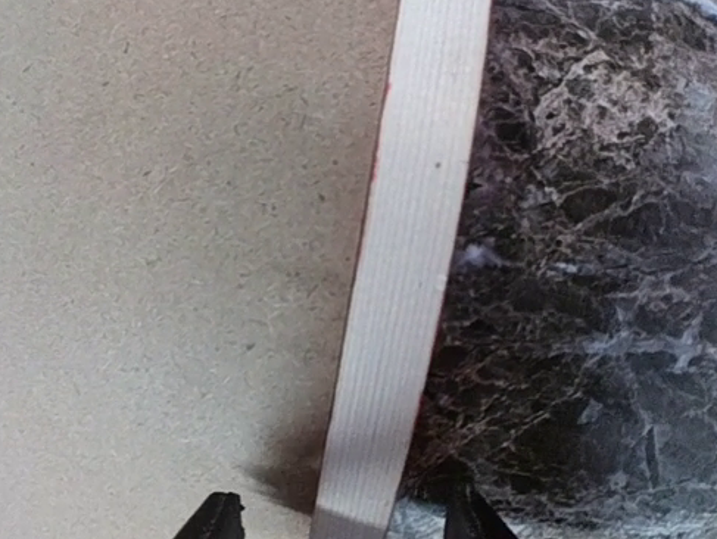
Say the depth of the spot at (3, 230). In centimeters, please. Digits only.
11.7
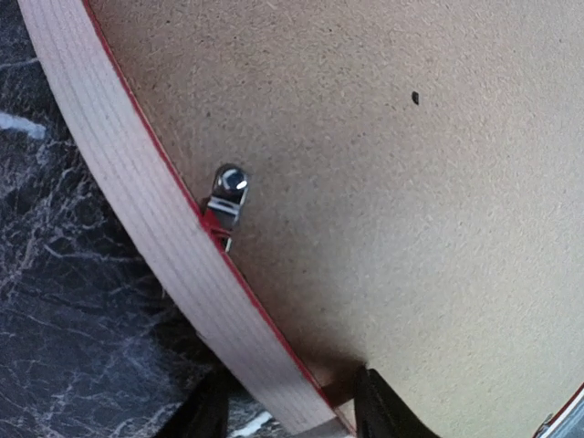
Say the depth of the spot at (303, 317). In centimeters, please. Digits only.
9.2
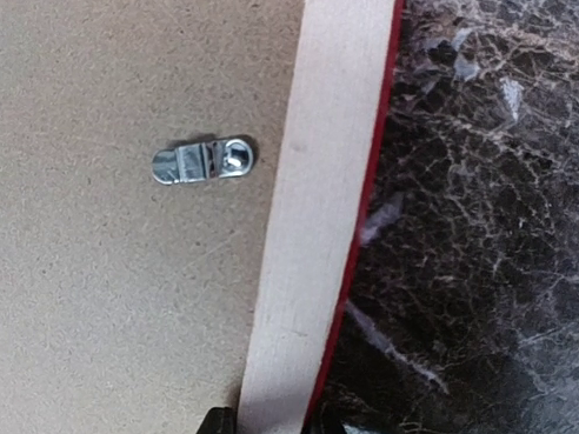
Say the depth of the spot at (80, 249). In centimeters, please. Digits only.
10.4
